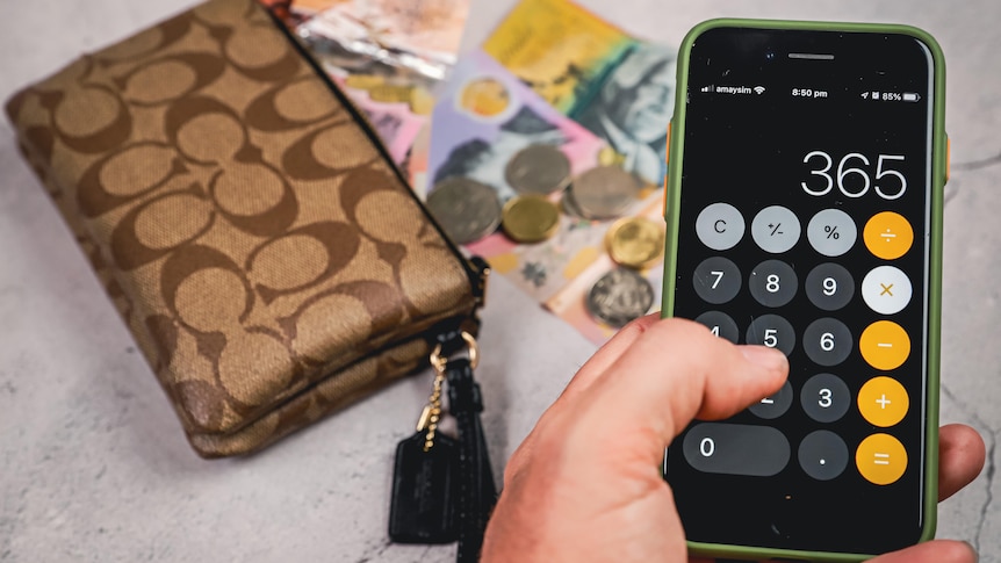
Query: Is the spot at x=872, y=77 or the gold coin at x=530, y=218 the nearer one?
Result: spot at x=872, y=77
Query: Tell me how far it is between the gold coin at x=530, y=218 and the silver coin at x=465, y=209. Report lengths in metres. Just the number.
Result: 0.026
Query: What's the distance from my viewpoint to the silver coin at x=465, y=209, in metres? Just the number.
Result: 0.522
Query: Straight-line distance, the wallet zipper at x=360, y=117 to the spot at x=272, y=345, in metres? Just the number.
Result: 0.102
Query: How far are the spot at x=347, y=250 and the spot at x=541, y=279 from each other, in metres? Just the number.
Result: 0.082
